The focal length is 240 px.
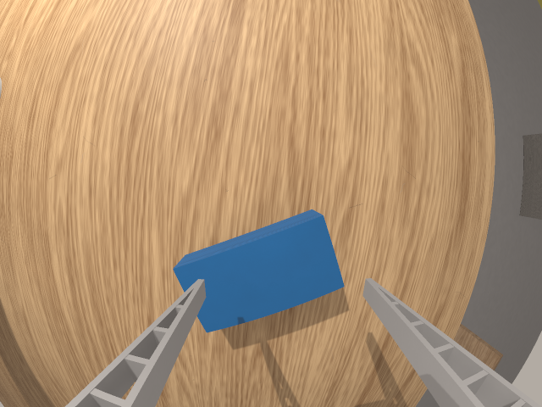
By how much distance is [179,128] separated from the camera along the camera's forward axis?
17.0 centimetres

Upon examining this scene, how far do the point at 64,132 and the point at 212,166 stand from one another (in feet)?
0.533

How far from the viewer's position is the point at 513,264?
3.886 feet

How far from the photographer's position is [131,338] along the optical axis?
0.186 metres

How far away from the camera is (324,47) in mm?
171

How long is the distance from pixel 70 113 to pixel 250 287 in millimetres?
231

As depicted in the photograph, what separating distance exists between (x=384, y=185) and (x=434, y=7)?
253mm

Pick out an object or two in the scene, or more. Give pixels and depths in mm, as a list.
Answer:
- block [262,271]: 153 mm

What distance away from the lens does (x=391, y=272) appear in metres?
0.195

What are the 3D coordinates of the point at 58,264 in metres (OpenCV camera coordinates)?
(-0.226, 0.064, 0.173)

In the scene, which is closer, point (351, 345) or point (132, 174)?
point (132, 174)

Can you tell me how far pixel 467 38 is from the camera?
0.176m

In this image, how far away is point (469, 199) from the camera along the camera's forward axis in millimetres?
195

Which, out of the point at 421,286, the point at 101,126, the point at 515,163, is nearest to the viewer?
the point at 101,126

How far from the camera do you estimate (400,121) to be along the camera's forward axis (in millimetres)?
181

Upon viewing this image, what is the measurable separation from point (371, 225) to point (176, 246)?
0.163m

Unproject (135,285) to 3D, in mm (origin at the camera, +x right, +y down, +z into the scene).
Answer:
(-123, 74, 181)

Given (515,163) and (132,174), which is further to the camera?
(515,163)
